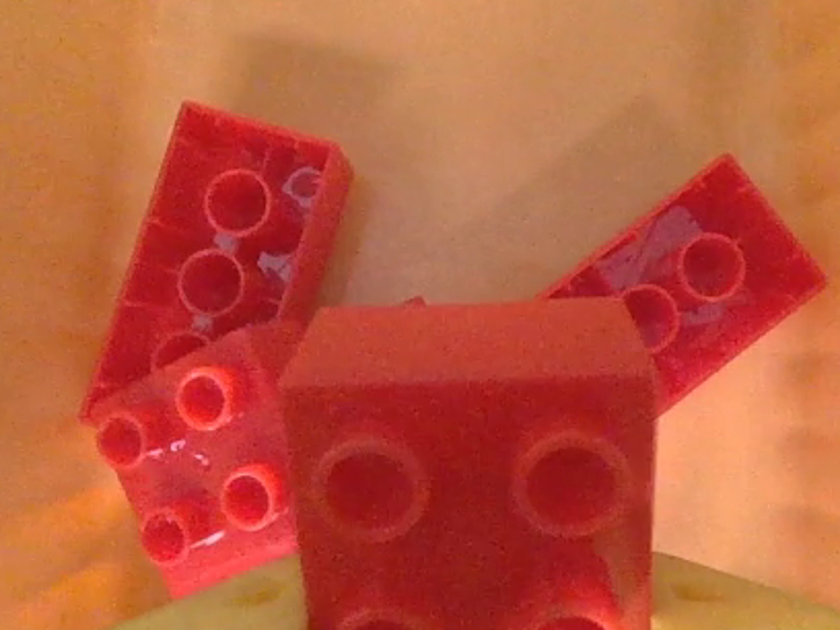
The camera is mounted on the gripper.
**Question:** Vertically, in the tool's frame, how far is it from the tool tip's line to the red brick at (474, 476)? Report lengths in inches. Reply in plain English.
**Answer:** In the end effector's frame, the red brick at (474, 476)'s up/down displacement from the approach line is 1.0 inches up.

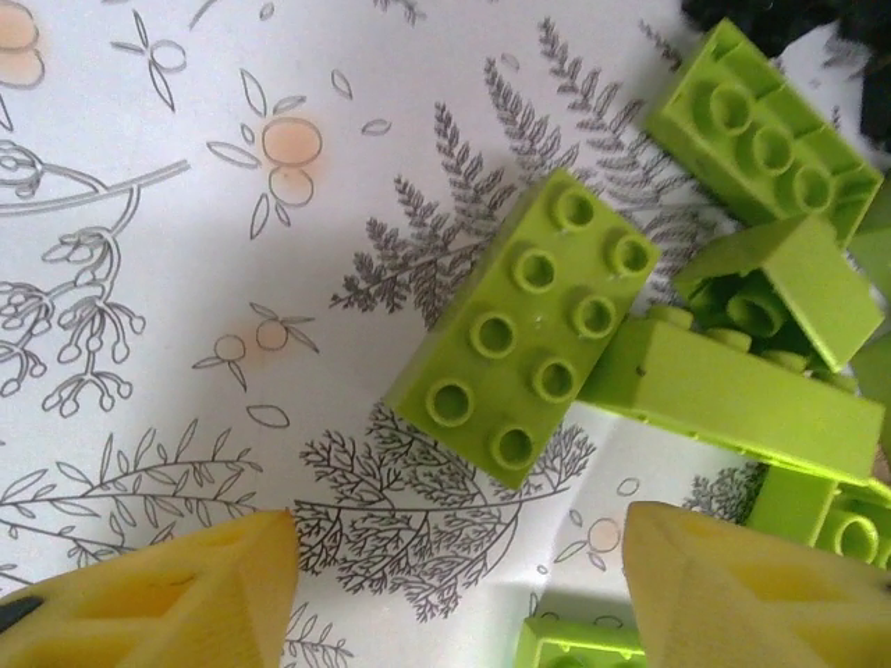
**Question:** Vertically, in the tool's frame, how far is it from the tool tip's line to the double-row green brick? Report lengths in inches. Reply in plain English.
**Answer:** In the end effector's frame, the double-row green brick's up/down displacement from the approach line is 0.9 inches up.

